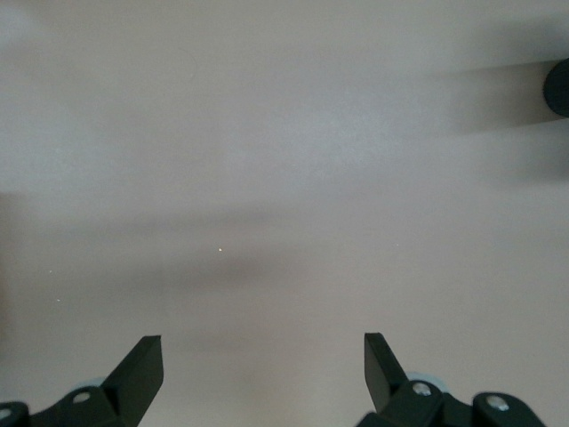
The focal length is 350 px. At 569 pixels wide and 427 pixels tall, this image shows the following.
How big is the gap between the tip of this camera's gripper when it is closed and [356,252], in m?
0.461

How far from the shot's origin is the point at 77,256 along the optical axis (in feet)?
2.020

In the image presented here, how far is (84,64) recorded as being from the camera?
569 millimetres

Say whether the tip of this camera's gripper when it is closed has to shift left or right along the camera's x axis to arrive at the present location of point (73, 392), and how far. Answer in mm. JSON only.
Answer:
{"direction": "left", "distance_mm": 54}

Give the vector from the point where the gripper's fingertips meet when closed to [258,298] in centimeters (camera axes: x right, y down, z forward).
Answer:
(-4.1, 9.1, 45.7)

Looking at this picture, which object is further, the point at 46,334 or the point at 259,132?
the point at 46,334

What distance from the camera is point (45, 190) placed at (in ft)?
1.968

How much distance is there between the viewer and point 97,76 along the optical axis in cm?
57.1

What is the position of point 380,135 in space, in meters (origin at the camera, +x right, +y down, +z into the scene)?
(0.158, -0.133, 0.576)

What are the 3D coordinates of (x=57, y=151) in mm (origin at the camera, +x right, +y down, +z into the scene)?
(-397, -109, 590)

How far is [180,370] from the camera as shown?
2.111 ft

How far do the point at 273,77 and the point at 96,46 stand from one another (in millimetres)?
298

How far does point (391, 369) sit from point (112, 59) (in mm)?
636

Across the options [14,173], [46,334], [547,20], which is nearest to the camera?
[547,20]

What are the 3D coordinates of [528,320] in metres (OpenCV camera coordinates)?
(0.438, 0.191, 0.616)

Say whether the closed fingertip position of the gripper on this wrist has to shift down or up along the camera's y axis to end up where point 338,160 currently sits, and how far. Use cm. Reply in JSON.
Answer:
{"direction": "up", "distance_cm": 15.2}

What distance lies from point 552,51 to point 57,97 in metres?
0.821

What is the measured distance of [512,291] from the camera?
1.999 feet

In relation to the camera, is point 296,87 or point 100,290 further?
point 100,290

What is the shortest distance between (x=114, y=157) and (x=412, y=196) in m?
0.518

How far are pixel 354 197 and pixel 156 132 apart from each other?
35.4cm

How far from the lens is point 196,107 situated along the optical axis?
575mm

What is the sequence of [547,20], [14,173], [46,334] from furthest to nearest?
1. [46,334]
2. [14,173]
3. [547,20]

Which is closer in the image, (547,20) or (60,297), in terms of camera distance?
(547,20)

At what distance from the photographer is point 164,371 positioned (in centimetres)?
64.4

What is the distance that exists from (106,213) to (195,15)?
1.202 feet

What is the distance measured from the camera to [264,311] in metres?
0.624
